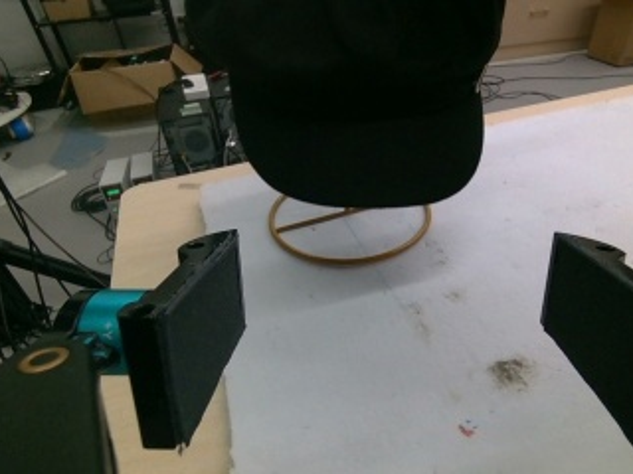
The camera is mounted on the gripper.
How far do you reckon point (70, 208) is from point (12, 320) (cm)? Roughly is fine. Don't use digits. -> Eighty centimetres
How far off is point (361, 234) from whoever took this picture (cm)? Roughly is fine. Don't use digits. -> Forty-one centimetres
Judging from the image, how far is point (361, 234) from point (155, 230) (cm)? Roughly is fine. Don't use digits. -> Twenty-three centimetres
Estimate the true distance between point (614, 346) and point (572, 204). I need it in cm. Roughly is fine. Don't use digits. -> Thirty-nine centimetres
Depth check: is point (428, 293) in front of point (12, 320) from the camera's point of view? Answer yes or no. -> Yes
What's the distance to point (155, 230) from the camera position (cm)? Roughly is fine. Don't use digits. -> Forty-eight centimetres
